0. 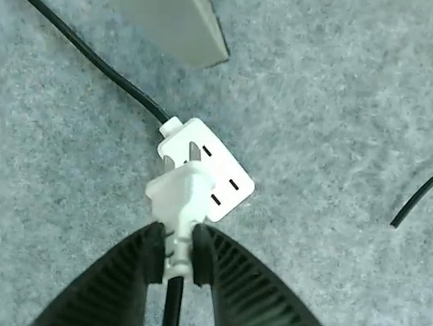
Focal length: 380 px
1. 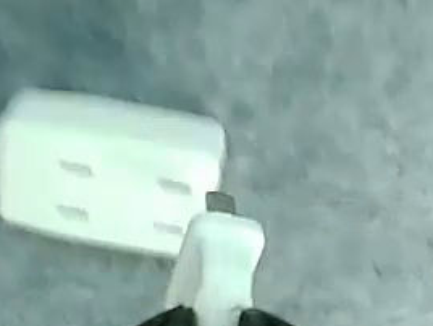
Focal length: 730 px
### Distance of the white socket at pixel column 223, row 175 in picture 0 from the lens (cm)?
19.0

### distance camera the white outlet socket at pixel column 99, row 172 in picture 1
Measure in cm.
16.3

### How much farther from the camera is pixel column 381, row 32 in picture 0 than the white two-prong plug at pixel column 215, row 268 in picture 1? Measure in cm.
8.6

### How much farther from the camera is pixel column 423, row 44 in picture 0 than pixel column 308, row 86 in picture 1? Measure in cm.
6.0

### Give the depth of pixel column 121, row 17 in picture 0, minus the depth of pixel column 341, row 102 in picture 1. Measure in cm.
3.5

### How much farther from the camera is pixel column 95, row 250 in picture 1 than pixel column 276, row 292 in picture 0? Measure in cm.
10.1

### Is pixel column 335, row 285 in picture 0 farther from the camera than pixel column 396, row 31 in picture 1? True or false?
True.

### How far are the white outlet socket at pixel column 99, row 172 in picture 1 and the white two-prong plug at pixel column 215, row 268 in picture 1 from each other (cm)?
3.9

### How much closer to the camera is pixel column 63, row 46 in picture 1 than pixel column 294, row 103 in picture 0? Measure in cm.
4.9

